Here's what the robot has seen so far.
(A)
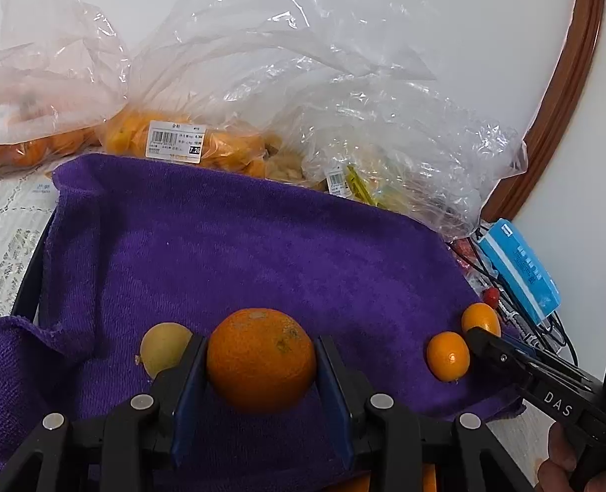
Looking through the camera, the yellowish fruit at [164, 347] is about 11 centimeters away.
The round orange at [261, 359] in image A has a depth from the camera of 9 centimeters.
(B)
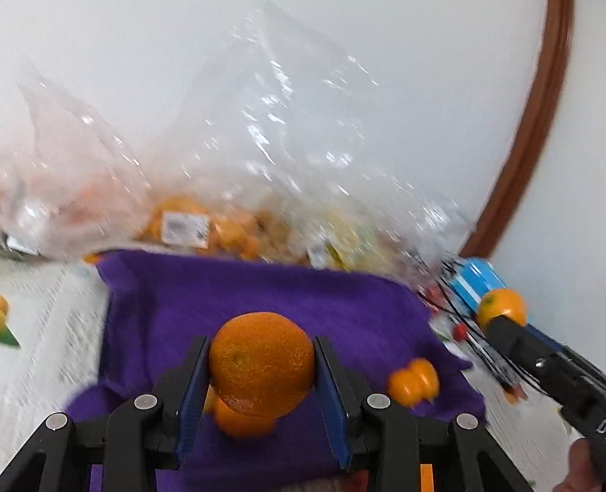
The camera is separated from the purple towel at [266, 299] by 31 centimeters.
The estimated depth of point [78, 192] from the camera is 21 centimeters.
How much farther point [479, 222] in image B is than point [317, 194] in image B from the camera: 33 centimeters.
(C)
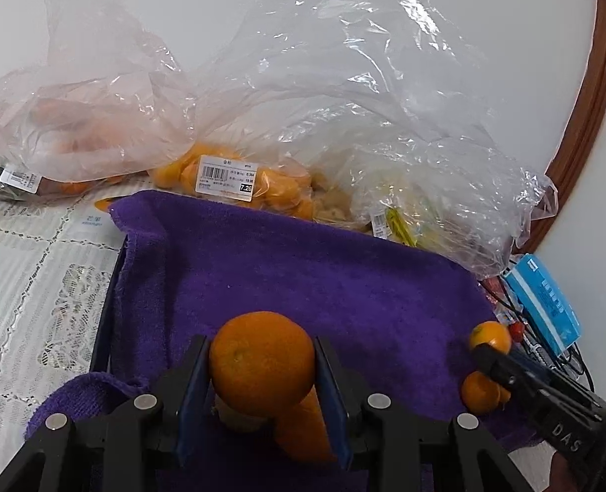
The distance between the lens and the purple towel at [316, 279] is 24 centimeters.
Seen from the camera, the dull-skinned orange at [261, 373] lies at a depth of 9 centimeters.
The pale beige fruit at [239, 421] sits 11 centimeters from the camera.
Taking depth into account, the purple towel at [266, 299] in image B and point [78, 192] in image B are 21 centimeters apart.
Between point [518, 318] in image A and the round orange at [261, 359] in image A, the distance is 37 centimeters.
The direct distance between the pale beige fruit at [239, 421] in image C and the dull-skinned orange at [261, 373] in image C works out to 4 centimeters.
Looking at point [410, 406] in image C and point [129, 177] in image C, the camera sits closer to point [410, 406] in image C.
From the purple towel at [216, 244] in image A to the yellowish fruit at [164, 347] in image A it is 11 centimeters.
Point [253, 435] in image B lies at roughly 17 centimeters from the camera.
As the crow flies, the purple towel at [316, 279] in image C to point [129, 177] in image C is 20 centimeters.
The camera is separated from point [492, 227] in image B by 63 centimeters.
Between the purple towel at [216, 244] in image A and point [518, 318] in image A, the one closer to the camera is the purple towel at [216, 244] in image A.
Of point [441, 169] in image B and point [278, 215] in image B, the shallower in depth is point [278, 215] in image B.
